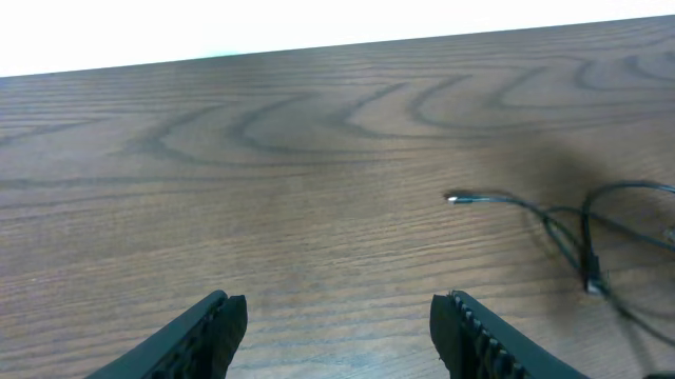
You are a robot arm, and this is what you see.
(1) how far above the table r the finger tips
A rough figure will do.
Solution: 24 centimeters
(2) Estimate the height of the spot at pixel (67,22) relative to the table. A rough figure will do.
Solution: 6 centimeters
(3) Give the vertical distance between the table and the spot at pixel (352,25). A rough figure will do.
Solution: 3 centimeters
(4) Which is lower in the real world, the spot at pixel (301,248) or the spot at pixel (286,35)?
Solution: the spot at pixel (301,248)
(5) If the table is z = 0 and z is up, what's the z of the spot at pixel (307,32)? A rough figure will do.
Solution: 2 centimeters
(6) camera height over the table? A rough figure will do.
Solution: 34 centimeters
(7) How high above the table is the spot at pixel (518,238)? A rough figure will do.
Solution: 0 centimeters
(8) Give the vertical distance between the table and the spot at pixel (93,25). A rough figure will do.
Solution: 6 centimeters
